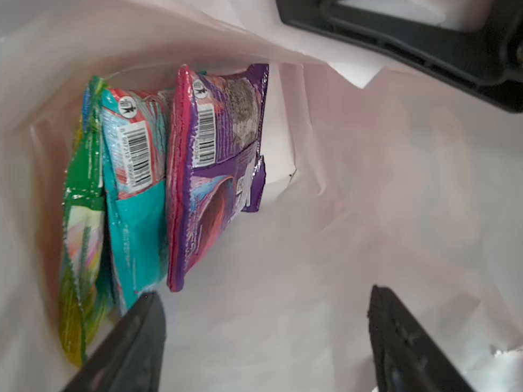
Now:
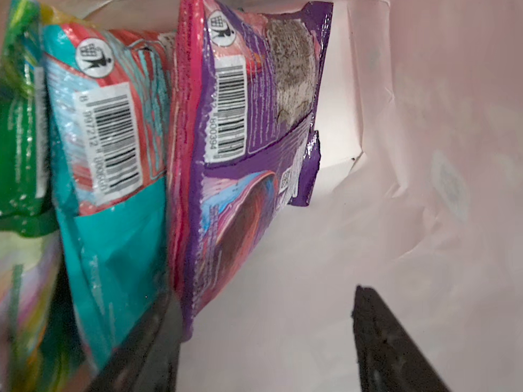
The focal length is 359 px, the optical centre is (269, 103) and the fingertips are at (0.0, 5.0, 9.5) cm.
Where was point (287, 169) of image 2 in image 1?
[241, 177]
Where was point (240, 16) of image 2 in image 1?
[209, 80]
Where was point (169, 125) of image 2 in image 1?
[167, 146]
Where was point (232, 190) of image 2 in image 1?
[208, 185]
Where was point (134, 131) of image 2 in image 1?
[148, 149]
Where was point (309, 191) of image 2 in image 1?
[258, 200]
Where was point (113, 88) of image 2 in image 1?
[137, 124]
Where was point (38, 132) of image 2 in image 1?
[99, 149]
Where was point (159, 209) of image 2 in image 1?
[162, 198]
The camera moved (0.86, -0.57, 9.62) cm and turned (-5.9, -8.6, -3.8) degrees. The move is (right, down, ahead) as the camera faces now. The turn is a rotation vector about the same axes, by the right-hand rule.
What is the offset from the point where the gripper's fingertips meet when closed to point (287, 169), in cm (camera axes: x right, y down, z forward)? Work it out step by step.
In image 1: (241, 177)
Lens distortion: small, but non-square pixels can throw off triangulation
Depth by eye ≈ 16.6 cm
Right of the camera ≈ 0.8 cm
Down from the camera ≈ 2.9 cm
Offset = (right, down, depth) - fingertips = (0.8, 2.9, 16.6) - (0.0, 5.0, 9.5) = (0.8, -2.1, 7.1) cm
Between the fingers? no
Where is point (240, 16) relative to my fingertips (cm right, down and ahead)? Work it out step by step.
In image 1: (209, 80)
Lens distortion: small, but non-square pixels can throw off triangulation
Depth by eye ≈ 12.2 cm
Right of the camera ≈ -1.0 cm
Down from the camera ≈ -2.8 cm
Offset = (right, down, depth) - fingertips = (-1.0, -2.8, 12.2) - (0.0, 5.0, 9.5) = (-1.0, -7.8, 2.7) cm
Between the fingers? no
